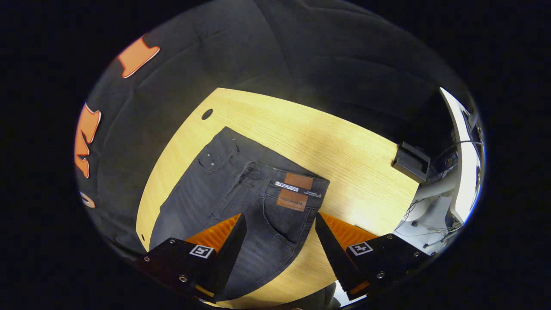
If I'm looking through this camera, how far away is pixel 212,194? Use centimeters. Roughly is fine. 27 centimeters.
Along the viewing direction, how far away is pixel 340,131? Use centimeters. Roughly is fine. 25 centimeters.
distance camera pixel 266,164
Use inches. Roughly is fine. 11 inches.
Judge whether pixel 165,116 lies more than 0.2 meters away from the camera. Yes.
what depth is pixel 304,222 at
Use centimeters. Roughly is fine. 19 centimeters.
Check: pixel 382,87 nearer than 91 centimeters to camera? Yes.
